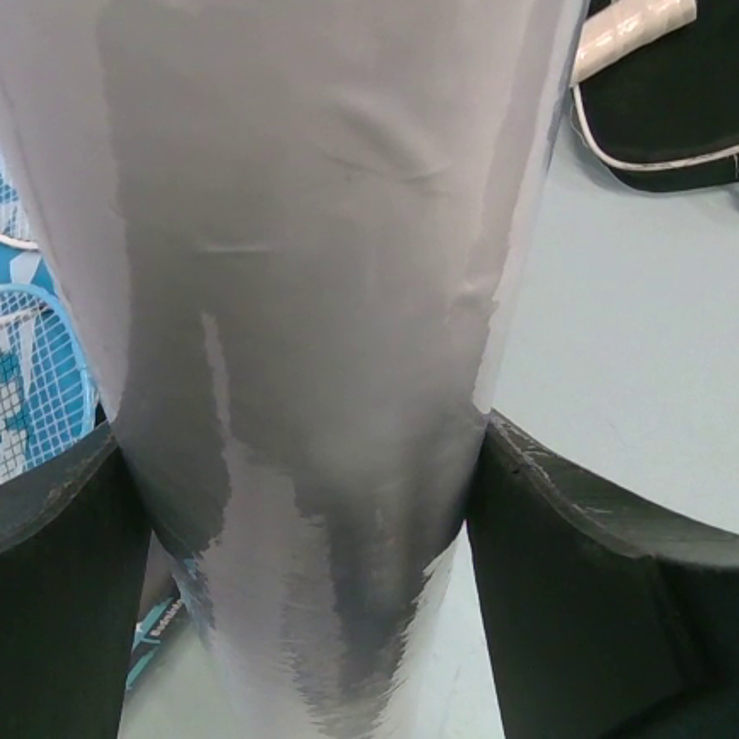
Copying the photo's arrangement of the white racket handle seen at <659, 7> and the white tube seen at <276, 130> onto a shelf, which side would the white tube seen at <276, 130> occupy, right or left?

left

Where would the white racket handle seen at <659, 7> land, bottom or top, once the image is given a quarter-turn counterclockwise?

top

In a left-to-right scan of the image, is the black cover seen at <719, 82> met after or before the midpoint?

after

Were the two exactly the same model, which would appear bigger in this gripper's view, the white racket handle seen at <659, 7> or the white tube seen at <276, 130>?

the white tube

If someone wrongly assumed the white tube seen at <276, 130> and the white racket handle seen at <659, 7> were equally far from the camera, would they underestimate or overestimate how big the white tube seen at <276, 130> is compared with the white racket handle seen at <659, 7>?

overestimate

